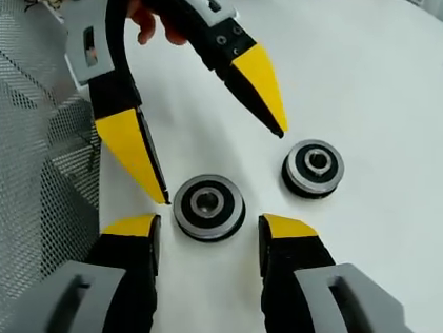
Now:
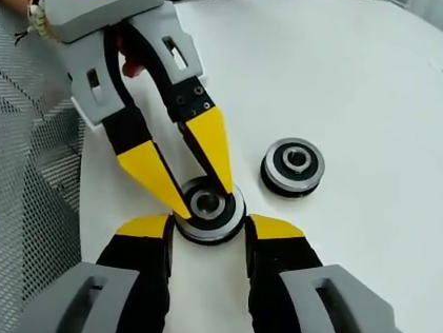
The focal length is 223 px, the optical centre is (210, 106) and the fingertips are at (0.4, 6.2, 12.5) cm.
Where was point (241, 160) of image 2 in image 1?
[263, 160]
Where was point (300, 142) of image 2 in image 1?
[321, 144]
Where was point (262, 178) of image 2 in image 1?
[283, 179]
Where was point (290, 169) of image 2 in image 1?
[312, 171]
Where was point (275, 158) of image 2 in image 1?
[297, 159]
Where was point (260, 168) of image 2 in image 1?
[281, 168]
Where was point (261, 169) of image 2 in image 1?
[282, 169]
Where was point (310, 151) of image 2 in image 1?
[331, 153]
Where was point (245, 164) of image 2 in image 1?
[267, 165]
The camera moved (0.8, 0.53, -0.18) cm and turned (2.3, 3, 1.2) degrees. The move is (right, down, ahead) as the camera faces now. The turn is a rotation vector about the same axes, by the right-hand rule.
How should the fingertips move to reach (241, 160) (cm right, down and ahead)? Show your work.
Match in image 1: (263, 160)
Lens distortion: too large to triangulate
Estimated depth: about 16.3 cm
Right of the camera: about 2.3 cm
Down from the camera: about 4.1 cm
From the fingertips = (right, down, depth) - fingertips = (2.3, 4.1, 16.3) - (0.4, 6.2, 12.5) = (1.9, -2.1, 3.8) cm
Between the fingers? no
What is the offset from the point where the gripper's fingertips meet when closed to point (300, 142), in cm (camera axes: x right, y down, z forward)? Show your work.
Match in image 1: (321, 144)
Lens distortion: too large to triangulate
Estimated depth: about 14.9 cm
Right of the camera: about 6.4 cm
Down from the camera: about 2.6 cm
From the fingertips = (right, down, depth) - fingertips = (6.4, 2.6, 14.9) - (0.4, 6.2, 12.5) = (6.0, -3.6, 2.4) cm
Between the fingers? no
